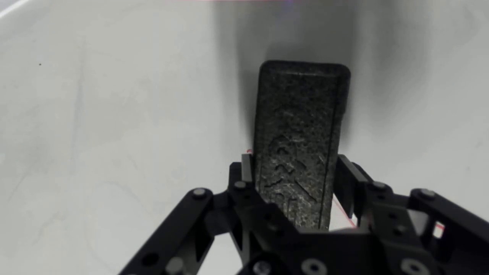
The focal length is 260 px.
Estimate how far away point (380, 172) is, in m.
0.192
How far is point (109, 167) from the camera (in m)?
0.221
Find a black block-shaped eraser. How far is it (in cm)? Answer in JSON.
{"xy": [300, 126], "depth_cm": 15.2}
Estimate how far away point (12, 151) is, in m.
0.227
